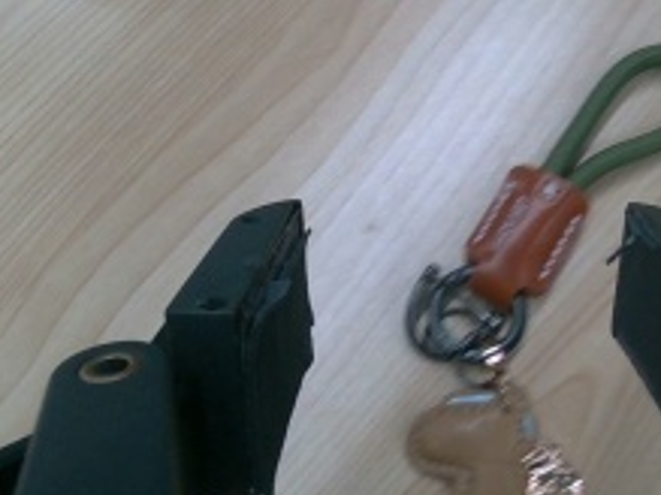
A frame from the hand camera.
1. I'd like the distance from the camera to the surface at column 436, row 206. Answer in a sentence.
It's roughly 19.7 centimetres from the lens.
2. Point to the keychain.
column 529, row 236
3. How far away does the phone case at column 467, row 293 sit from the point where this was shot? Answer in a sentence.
This photo doesn't show any phone case.
